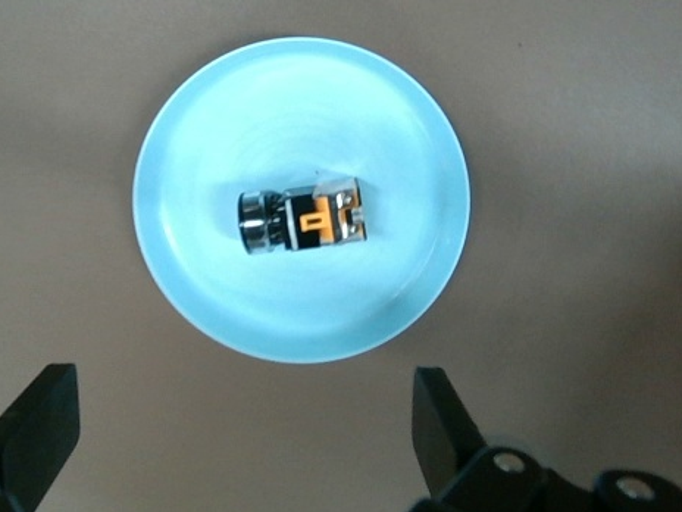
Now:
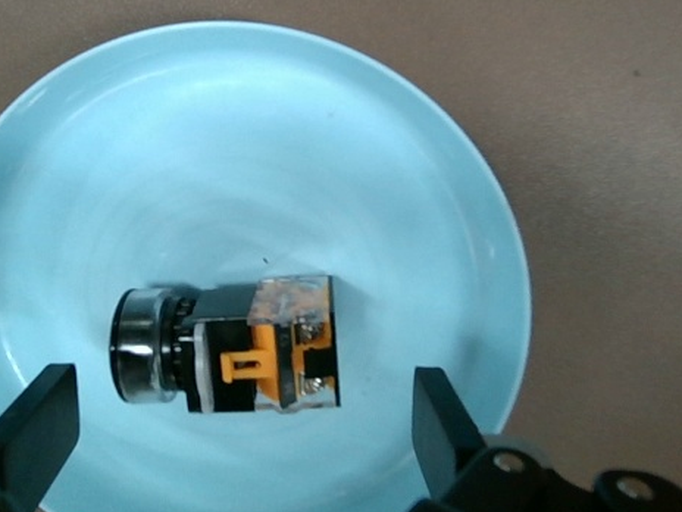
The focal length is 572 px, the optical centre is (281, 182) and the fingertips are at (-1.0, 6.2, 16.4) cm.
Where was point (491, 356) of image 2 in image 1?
[452, 212]
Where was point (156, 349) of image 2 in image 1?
[264, 221]
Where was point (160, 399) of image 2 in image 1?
[268, 251]
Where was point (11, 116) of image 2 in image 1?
[171, 103]
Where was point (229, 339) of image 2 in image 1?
[304, 207]
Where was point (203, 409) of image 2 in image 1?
[293, 247]
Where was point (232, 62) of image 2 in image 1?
[292, 59]
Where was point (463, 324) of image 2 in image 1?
[434, 198]
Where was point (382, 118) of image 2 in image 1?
[379, 84]
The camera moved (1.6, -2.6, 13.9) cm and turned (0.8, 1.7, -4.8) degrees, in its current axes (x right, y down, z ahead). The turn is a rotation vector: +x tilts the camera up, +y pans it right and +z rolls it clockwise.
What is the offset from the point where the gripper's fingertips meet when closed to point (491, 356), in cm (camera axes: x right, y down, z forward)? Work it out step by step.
Same point in image 1: (452, 212)
Lens distortion: small
With the camera's turn undone = (452, 212) rotated by (-0.8, -1.7, 4.8) degrees = (430, 233)
Parallax in y = 233 - 356 = -123 px
Pixels from centre = 233 - 182 = 51 px
Depth = (focal length × move down - pixels from centre × move ahead) / parallax = (572 × (-2.6) - 51 × 13.9) / (-123) = (-1487.2 - 708.9) / (-123) = -2196.1 / (-123) = 17.9 cm
Right of the camera = (x - centre x) × depth / focal length = (491 - 281) × 17.9 / 572 = 6.6 cm
Down from the camera = (y - centre y) × depth / focal length = (356 - 182) × 17.9 / 572 = 5.4 cm
From the fingertips = (right, down, depth) - fingertips = (6.6, 5.4, 17.9) - (-1.0, 6.2, 16.4) = (7.6, -0.8, 1.5) cm
Would the fingertips close on that exact spot? no
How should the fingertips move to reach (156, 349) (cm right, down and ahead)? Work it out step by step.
Same point in image 1: (264, 221)
Lens distortion: small
With the camera's turn undone = (264, 221) rotated by (-0.8, -1.7, 4.8) degrees = (243, 227)
Parallax in y = 227 - 349 = -122 px
Pixels from centre = 227 - 182 = 45 px
Depth = (focal length × move down - pixels from centre × move ahead) / parallax = (572 × (-2.6) - 45 × 13.9) / (-122) = (-1487.2 - 625.5) / (-122) = -2112.7 / (-122) = 17.3 cm
Right of the camera = (x - centre x) × depth / focal length = (156 - 281) × 17.3 / 572 = -3.8 cm
Down from the camera = (y - centre y) × depth / focal length = (349 - 182) × 17.3 / 572 = 5.1 cm
From the fingertips = (right, down, depth) - fingertips = (-3.8, 5.1, 17.3) - (-1.0, 6.2, 16.4) = (-2.8, -1.1, 0.9) cm
Would the fingertips close on that exact spot? maybe
